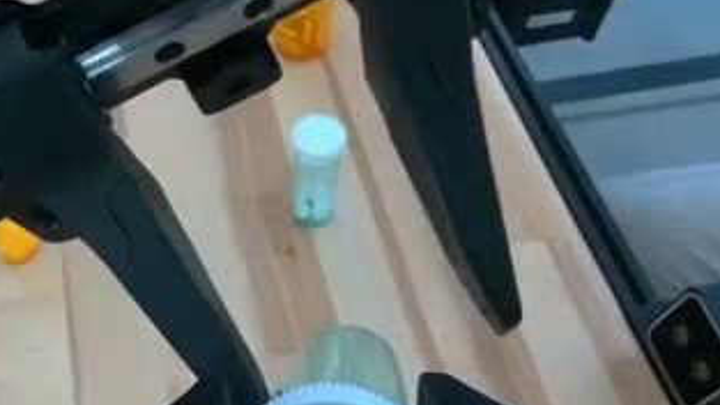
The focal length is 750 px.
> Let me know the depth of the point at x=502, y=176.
44.0 cm.
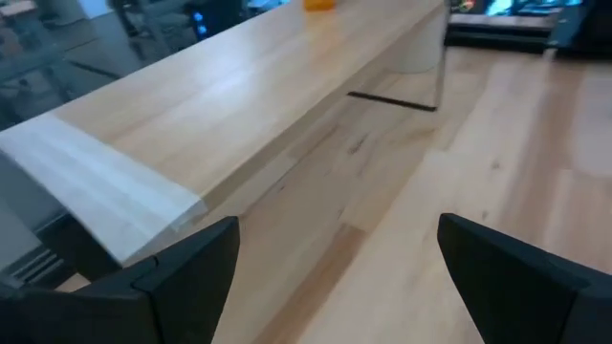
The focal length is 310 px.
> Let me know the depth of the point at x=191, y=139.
18.4 cm.
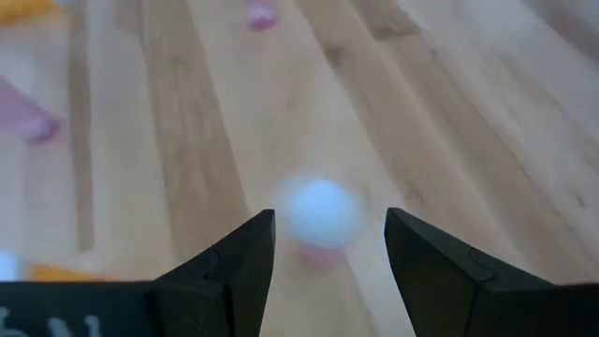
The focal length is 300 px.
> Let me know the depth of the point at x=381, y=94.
21.3 cm.
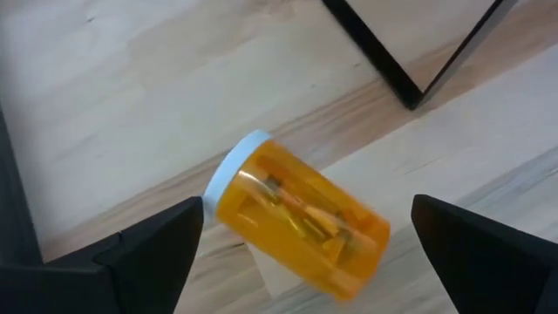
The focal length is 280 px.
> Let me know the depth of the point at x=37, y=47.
18.6 cm.
